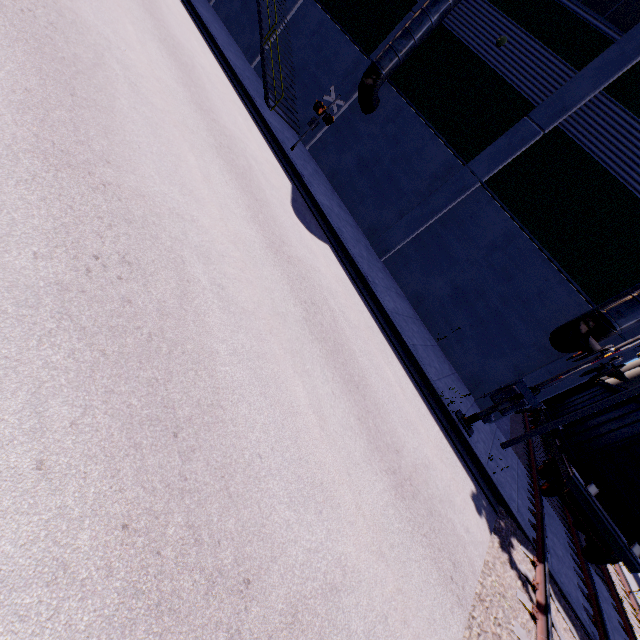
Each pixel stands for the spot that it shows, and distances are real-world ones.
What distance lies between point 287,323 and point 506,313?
10.1 m

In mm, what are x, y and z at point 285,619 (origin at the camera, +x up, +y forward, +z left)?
(-2409, 2574, 278)

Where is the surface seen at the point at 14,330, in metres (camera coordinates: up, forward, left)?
(-0.08, 2.31, 2.20)

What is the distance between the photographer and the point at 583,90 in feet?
36.6

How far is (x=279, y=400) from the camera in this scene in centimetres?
407

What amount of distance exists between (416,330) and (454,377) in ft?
7.69

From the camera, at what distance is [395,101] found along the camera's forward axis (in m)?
15.1

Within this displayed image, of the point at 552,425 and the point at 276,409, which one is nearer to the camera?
the point at 276,409

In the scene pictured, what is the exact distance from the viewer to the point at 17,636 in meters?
1.57

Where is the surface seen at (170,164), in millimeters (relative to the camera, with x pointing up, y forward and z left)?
(2665, 5484, 2562)

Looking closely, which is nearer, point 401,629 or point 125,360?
point 125,360

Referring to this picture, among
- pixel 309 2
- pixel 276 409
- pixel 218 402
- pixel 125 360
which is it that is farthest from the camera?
pixel 309 2

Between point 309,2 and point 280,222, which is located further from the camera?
point 309,2

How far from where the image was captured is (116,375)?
8.80 ft

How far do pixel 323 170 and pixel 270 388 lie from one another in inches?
613

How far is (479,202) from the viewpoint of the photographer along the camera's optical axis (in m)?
12.8

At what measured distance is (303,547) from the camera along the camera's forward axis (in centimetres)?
309

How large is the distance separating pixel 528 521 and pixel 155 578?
32.0 feet

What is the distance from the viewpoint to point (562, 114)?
11430mm

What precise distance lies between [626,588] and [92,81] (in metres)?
23.8

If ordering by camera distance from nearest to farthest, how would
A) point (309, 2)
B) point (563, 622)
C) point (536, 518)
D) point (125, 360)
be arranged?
point (125, 360) → point (563, 622) → point (536, 518) → point (309, 2)

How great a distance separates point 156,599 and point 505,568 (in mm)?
6687

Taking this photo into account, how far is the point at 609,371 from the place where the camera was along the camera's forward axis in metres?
6.93
